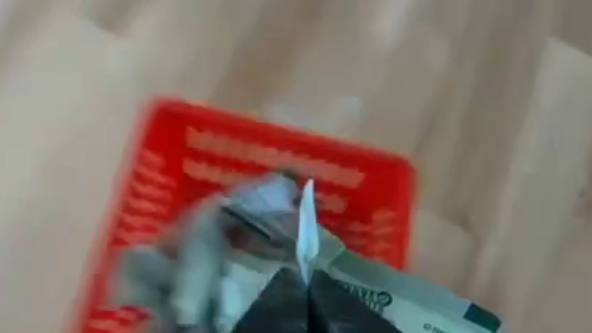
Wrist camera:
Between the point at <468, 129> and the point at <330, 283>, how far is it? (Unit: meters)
Estimated: 0.222 m.
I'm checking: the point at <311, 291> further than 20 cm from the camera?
no
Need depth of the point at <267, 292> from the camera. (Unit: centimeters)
I'd say 9.4 cm.
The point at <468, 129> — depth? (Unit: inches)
About 11.8 in from the camera.
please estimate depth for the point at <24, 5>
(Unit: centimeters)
I'd estimate 27.6 cm.
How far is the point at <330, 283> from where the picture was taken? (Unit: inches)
Depth: 4.0 in.
